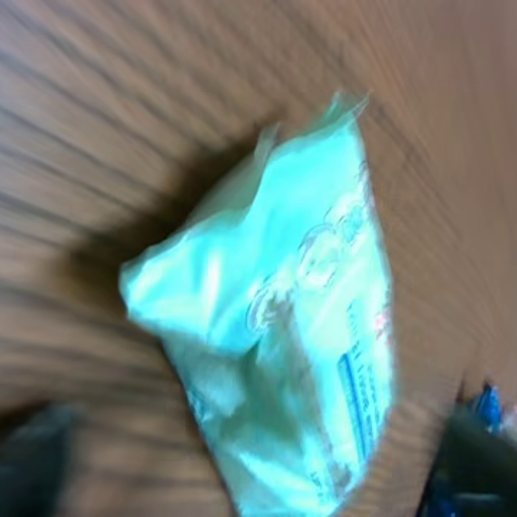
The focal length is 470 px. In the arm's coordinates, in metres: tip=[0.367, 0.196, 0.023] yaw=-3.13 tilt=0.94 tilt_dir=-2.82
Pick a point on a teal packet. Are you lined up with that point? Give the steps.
Teal packet: at (259, 293)
Spot straight below the gripper: (141, 381)
Gap right in the picture ≈ 0.005 m
Gap up in the picture ≈ 0.027 m
Picture right, in the arm's axes = (cos(yaw), sin(yaw)) = (cos(-3.13), sin(-3.13)) = (-1.000, -0.012)
Picture up, in the arm's axes = (-sin(yaw), cos(yaw)) = (0.012, -1.000)
Move = gap right × picture right + gap up × picture up = 0.005 × (-1.000, -0.012) + 0.027 × (0.012, -1.000) = (-0.005, -0.027) m
Goal = tip + move = (0.367, 0.196) + (-0.005, -0.027) = (0.362, 0.169) m
Distance to move = √((-0.005)² + (-0.027)²) = 0.027 m
Lined up (within 0.02 m)? 0.027 ≥ 0.02, so no
